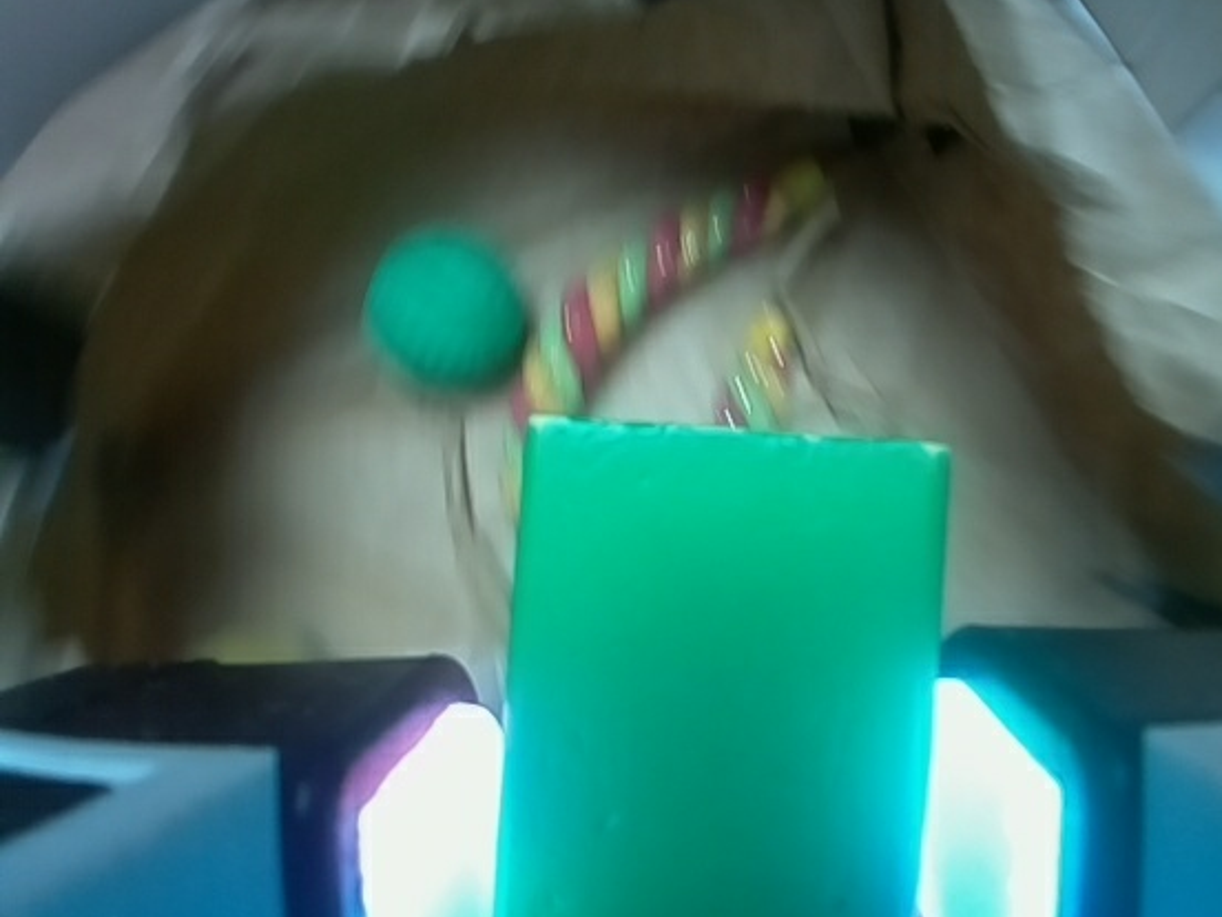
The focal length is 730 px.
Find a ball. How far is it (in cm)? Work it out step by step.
Pixel: (446, 313)
Edge pixels: (366, 310), (525, 310)
Span in pixels = 525 - 366 = 159 px
Actual span: about 4.4 cm
Depth = focal length * actual span / span in pixels = 730 * 4.4 / 159 = 20.2 cm
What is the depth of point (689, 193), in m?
0.222
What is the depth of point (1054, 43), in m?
0.106
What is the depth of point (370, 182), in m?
0.204
